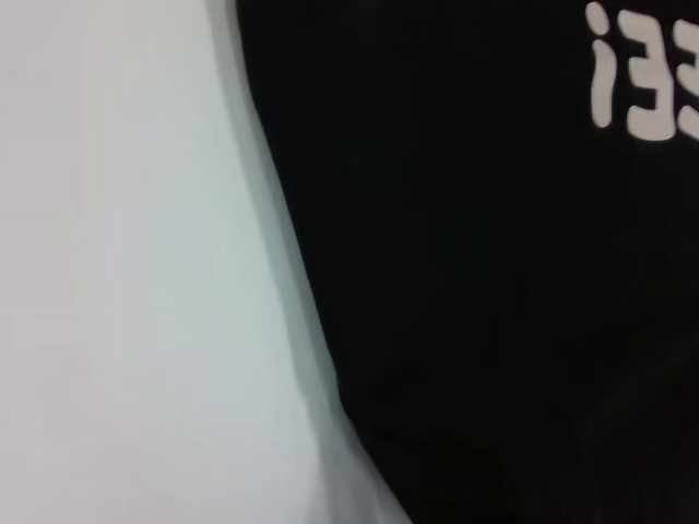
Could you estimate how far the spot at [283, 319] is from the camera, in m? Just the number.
0.173
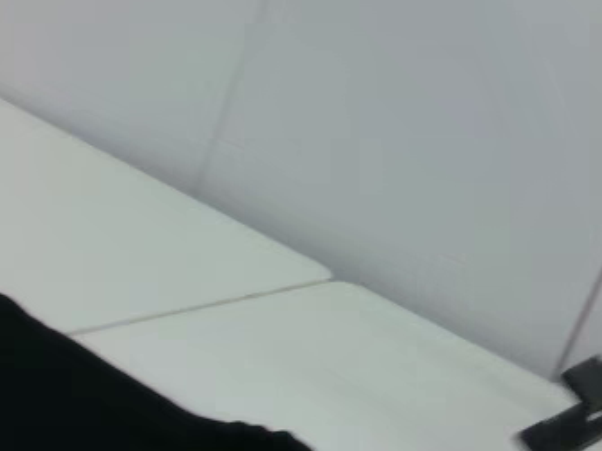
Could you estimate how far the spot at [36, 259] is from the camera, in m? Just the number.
0.705
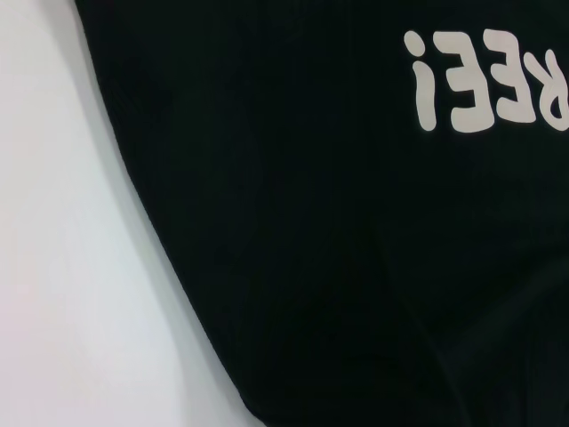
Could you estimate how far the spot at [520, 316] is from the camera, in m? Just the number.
0.259
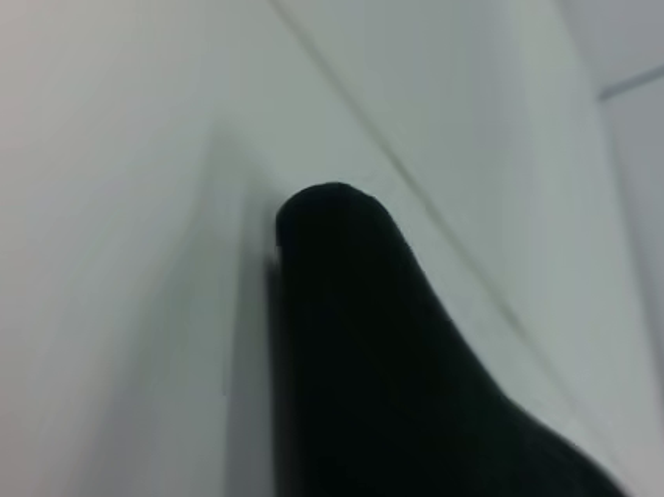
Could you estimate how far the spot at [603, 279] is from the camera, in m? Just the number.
0.758
